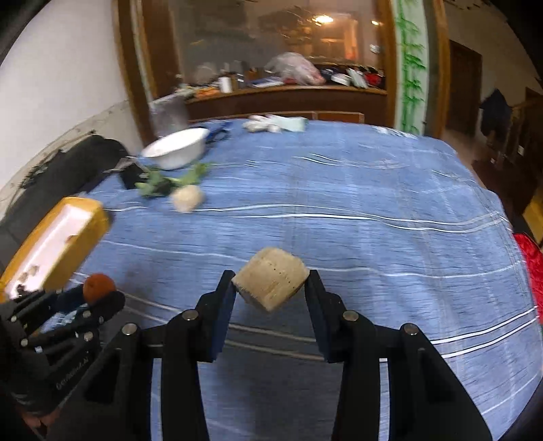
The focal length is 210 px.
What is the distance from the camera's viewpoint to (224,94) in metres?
0.790

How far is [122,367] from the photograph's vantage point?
0.044 metres

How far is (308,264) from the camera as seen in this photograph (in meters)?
0.196

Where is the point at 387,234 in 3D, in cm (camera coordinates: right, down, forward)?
(13.4, 1.2, 21.0)

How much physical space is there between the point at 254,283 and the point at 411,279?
15.8cm

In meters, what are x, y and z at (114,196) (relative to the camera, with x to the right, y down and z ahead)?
(-0.334, -0.060, 0.361)

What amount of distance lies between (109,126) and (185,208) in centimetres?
145.8

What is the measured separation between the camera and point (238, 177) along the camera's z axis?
331 millimetres

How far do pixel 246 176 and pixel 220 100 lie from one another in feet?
2.340

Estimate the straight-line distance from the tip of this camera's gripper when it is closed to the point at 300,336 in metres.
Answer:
0.059

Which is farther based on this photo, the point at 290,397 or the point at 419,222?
the point at 419,222

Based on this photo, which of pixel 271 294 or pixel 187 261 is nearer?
pixel 271 294

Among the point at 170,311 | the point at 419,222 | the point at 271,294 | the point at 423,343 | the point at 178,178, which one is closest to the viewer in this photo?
the point at 423,343

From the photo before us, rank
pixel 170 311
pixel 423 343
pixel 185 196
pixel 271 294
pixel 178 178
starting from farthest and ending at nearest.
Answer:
pixel 178 178 → pixel 185 196 → pixel 170 311 → pixel 271 294 → pixel 423 343

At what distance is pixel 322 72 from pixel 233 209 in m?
0.805

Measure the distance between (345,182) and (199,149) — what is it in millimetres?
299

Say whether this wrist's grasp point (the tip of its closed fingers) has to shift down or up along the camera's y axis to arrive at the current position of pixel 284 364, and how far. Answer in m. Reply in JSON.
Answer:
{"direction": "down", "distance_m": 0.067}

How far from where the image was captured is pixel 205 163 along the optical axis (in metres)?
0.388

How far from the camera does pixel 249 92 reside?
75.9 cm

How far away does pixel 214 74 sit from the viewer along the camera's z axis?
3.050 ft

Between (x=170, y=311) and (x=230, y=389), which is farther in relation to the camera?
(x=170, y=311)

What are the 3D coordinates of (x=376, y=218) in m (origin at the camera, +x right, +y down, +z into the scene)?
(0.132, -0.007, 0.231)

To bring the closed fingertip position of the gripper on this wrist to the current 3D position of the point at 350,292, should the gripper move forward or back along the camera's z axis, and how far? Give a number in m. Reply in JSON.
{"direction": "forward", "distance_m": 0.038}

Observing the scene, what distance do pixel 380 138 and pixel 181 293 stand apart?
1.563ft

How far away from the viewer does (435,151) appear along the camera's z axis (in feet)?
1.079

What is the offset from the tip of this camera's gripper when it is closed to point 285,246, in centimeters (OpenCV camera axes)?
(1.6, -1.4, 8.7)

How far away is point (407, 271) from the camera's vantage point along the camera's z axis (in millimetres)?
169
